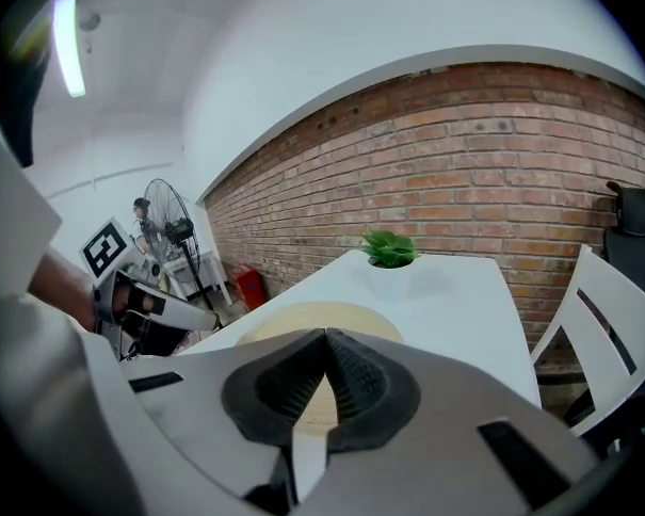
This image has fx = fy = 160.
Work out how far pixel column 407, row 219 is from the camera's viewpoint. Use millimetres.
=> 590 millimetres.
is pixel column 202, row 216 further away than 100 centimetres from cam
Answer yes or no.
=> Yes.
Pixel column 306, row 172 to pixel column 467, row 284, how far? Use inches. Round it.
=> 34 inches.
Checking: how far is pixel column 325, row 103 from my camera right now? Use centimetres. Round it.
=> 54 centimetres.
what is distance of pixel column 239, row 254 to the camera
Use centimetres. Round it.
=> 183 centimetres.
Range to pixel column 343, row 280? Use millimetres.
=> 519 millimetres.
